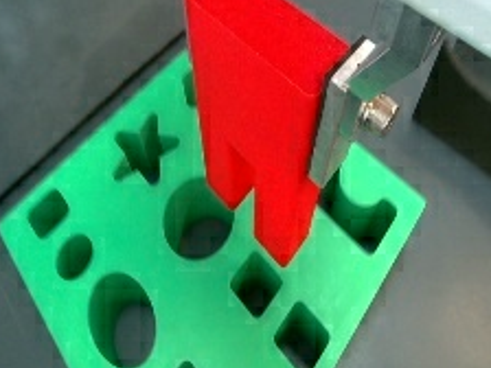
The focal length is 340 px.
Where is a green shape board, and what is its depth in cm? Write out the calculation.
Position in the image: (106, 231)
Opposite edges: (39, 185), (339, 354)
Apparent size = √((339 - 39)² + (354 - 185)²) = 344 px
True size ≈ 24.2 cm
Distance from the camera = focal length · true size / apparent size = 340 · 24.2 / 344 = 23.9 cm
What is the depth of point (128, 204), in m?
0.26
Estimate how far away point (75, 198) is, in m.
0.27
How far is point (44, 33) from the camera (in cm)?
34.1
